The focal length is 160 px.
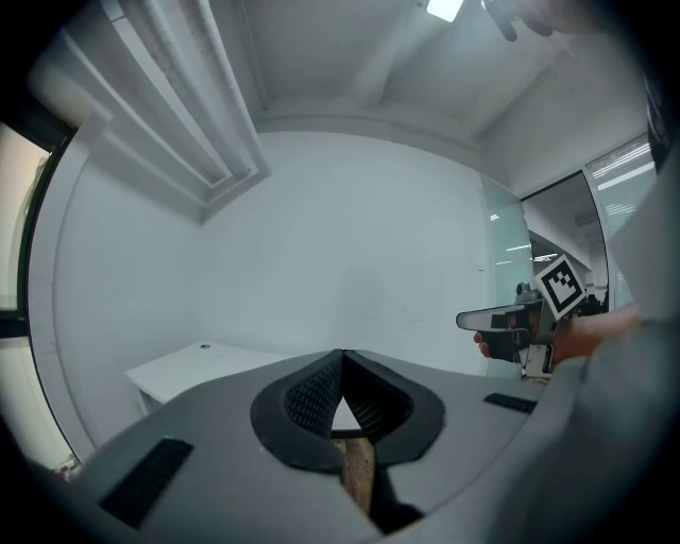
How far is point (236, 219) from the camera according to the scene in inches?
40.40

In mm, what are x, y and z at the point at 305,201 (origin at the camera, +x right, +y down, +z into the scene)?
(-255, -498, 1079)

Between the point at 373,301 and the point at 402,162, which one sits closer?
the point at 373,301

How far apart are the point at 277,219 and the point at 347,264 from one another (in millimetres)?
580

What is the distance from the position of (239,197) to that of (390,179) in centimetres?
119.0

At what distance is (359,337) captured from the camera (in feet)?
3.31

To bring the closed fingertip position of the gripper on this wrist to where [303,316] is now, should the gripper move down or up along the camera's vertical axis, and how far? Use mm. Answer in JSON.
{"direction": "down", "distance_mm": 238}

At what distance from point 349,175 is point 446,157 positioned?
110.6 cm

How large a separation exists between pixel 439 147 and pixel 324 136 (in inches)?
48.65

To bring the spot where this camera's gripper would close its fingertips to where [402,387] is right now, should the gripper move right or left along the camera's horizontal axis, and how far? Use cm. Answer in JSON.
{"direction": "right", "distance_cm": 1.8}

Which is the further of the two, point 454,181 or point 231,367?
point 454,181

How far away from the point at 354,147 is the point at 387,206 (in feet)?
2.05

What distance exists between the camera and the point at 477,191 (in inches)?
48.94

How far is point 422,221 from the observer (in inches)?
44.76

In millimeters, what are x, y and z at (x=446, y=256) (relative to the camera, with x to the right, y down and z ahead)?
(826, -112, 1124)

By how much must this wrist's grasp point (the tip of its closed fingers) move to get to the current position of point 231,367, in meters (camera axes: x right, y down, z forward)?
(-0.562, 0.432, 0.533)

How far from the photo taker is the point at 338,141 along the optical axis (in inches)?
45.83

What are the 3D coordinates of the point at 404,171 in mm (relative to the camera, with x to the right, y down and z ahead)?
(532, -840, 1178)

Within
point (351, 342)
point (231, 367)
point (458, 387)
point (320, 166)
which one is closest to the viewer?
point (458, 387)

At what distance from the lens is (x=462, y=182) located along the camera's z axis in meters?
1.24

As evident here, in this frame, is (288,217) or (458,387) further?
(288,217)

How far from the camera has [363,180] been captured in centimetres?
113.5

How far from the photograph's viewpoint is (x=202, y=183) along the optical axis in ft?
3.06

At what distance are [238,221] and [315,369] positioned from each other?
4.161 feet

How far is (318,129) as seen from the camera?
1.17 metres

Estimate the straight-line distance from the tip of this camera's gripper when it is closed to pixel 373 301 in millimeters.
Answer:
966

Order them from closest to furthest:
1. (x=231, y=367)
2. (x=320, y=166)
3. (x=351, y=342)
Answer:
(x=231, y=367) < (x=351, y=342) < (x=320, y=166)
